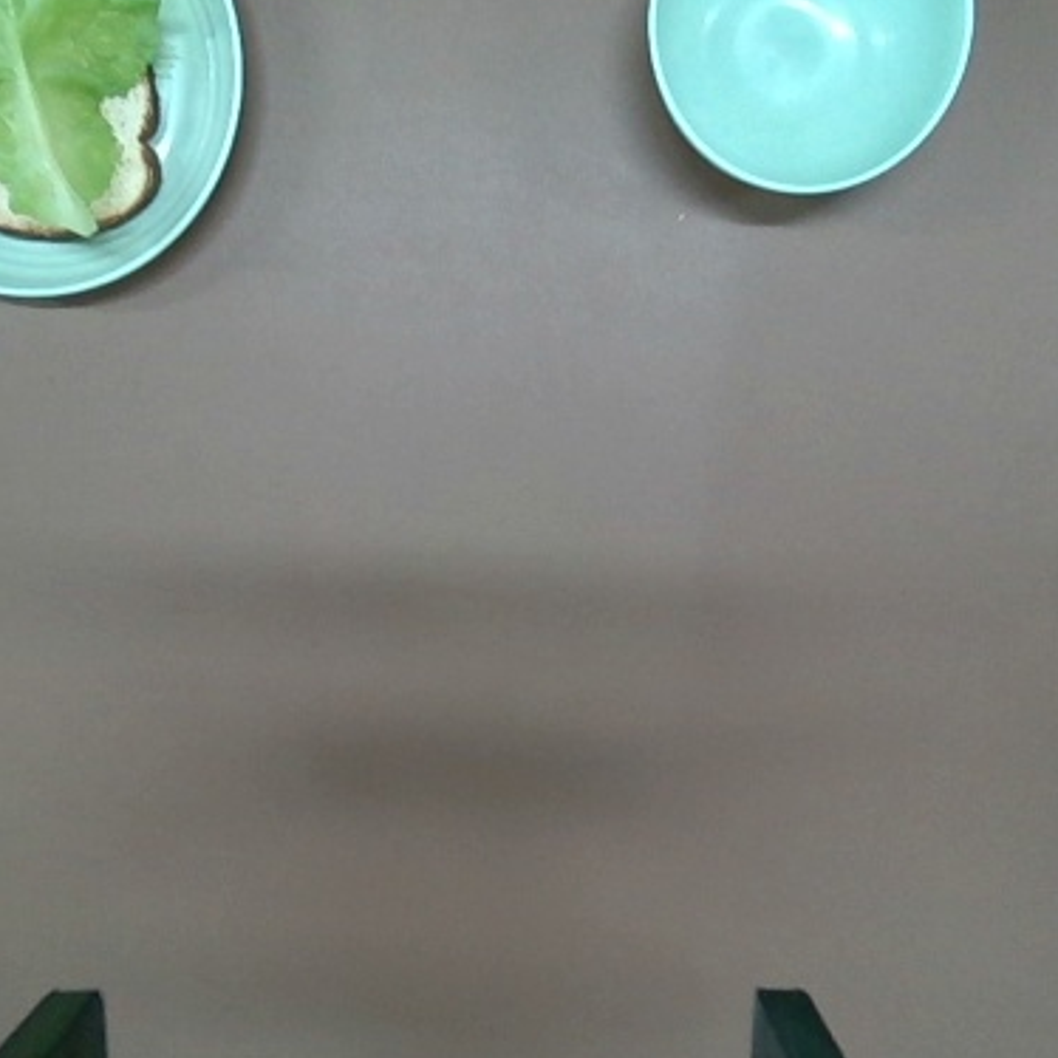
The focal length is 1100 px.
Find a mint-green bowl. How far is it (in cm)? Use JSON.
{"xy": [810, 29], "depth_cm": 48.4}
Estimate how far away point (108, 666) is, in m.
0.549
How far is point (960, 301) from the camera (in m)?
0.517
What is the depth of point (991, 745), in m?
0.563
